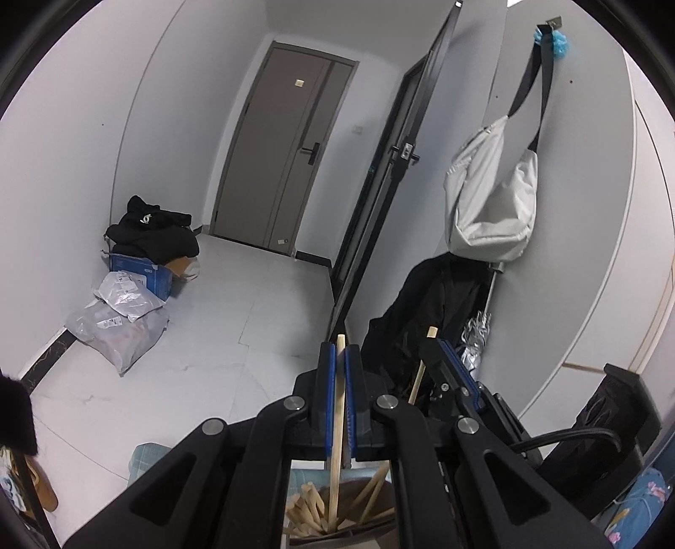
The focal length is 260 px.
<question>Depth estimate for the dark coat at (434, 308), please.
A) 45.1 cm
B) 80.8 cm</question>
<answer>A) 45.1 cm</answer>
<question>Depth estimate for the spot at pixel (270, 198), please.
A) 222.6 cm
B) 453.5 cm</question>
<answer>A) 222.6 cm</answer>
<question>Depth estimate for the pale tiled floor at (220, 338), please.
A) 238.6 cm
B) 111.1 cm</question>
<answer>B) 111.1 cm</answer>
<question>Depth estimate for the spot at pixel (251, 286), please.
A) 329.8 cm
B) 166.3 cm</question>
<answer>B) 166.3 cm</answer>
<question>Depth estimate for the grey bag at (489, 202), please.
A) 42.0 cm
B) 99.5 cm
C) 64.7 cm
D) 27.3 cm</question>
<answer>A) 42.0 cm</answer>
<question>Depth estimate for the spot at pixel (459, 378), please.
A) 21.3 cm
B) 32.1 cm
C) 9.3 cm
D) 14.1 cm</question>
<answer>D) 14.1 cm</answer>
